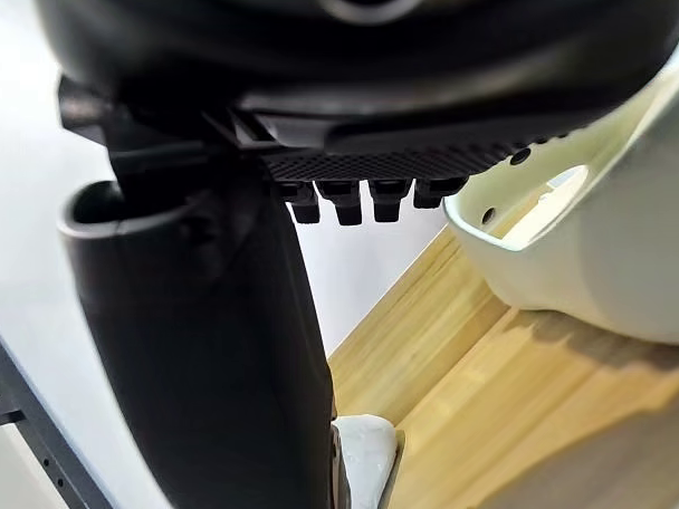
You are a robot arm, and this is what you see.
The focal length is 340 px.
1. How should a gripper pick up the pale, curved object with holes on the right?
Grip it gently by its rim near the opening, and lift it slowly so it doesn't slip or get squashed.
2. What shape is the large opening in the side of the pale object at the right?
It is a rounded, elongated oval.
3. Estimate the distance from the camera to the spot at pixel column 146, row 459. Use mm. Just the number.
60
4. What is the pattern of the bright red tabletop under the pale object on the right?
It isn't red; it's light brown with wood grain.
5. How far is it from the spot at pixel column 313, row 423 over to the spot at column 609, row 260, in mm? Just the number.
86
6. Give me the range from the camera to the spot at column 609, row 260. Use mm. Just the number.
88
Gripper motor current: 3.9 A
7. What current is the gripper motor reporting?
The gripper motor is reporting 3.9 A.
